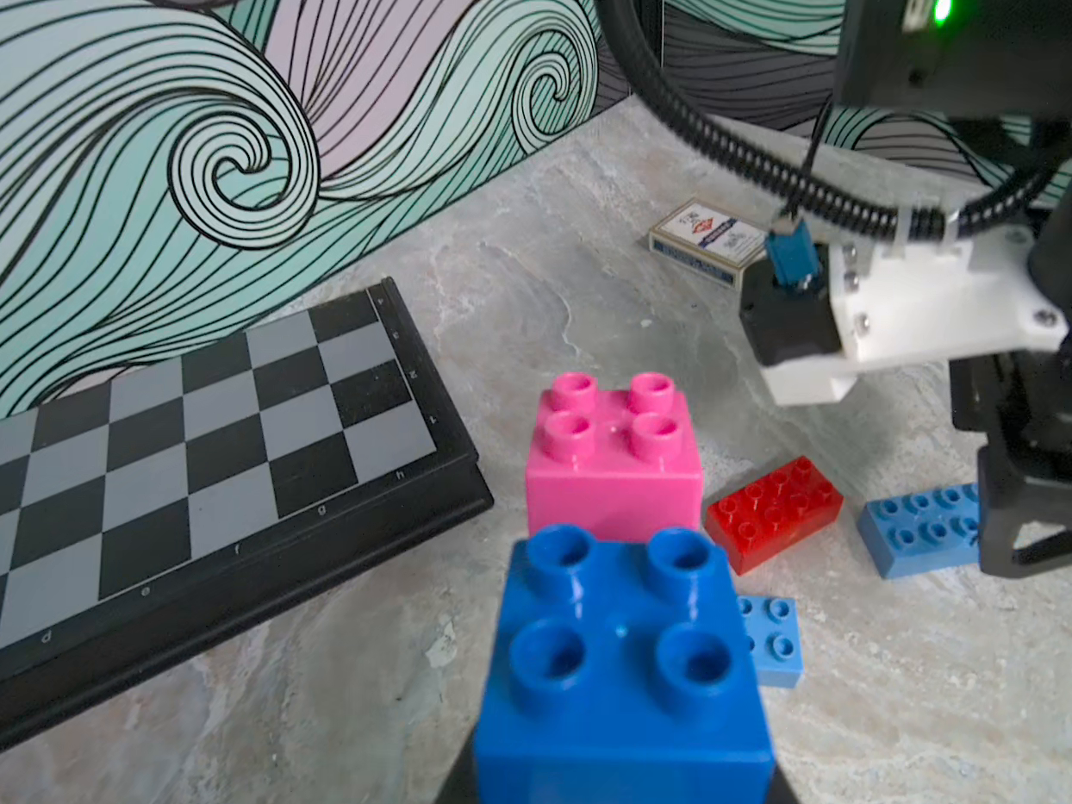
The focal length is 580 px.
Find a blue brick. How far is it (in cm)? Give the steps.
Location: (625, 659)
Edges: (485, 690), (759, 698)
Span in the image = √((759 − 485)² + (698 − 690)²) = 274 px
Real span ≈ 3.2 cm
Depth = focal length × real span / span in the image = 580 × 3.2 / 274 = 6.8 cm
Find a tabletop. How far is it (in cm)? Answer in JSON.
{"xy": [1045, 740], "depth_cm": 23.9}
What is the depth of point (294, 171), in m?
0.476
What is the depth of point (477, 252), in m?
0.500
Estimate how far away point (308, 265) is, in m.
0.514
